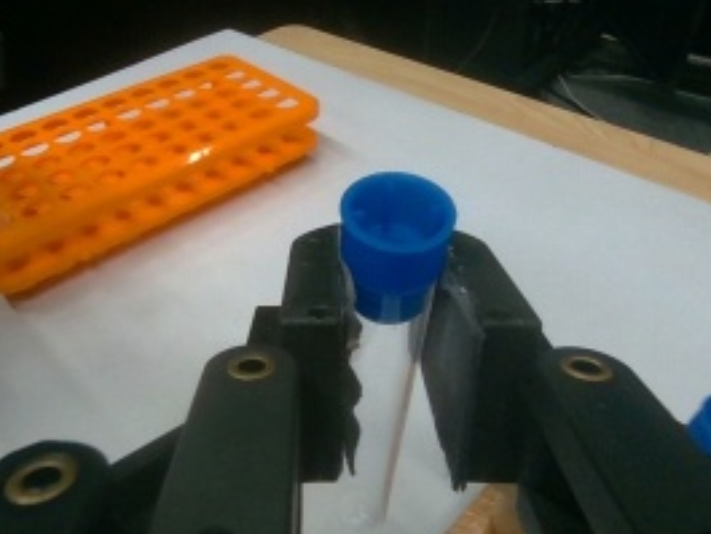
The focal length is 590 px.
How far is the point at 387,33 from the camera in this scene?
1669 millimetres

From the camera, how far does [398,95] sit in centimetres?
51.3

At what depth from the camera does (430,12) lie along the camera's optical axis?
158.0cm

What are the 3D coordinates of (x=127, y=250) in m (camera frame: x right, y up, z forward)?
(-0.145, 0.010, 0.364)

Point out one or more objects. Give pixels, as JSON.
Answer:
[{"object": "round blue screw cap", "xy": [398, 245]}, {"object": "clear plastic test tube", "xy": [390, 368]}]

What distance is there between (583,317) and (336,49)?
0.444 m

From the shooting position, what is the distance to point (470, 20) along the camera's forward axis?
1552 millimetres

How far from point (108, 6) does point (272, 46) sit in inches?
28.84

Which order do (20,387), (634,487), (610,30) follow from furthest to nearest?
(610,30) > (20,387) > (634,487)

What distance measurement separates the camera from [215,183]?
15.08 inches

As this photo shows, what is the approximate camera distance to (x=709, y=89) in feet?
6.146

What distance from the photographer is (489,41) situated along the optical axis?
5.235 feet

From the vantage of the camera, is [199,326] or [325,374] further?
[199,326]

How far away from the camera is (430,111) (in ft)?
1.616

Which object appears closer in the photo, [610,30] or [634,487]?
[634,487]

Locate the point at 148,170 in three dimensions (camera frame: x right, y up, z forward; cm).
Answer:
(-12.7, 5.9, 34.9)

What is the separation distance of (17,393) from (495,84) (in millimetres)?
1610

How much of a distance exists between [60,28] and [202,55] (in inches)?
26.10
